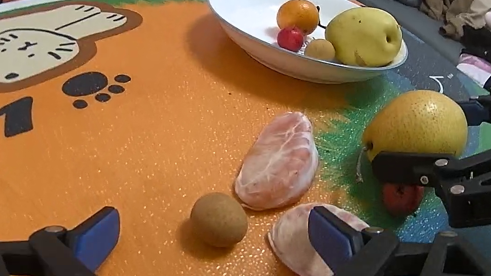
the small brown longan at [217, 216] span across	2.7 cm
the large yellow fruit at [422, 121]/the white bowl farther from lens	The white bowl
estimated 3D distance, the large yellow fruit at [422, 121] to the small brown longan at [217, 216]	13.0 cm
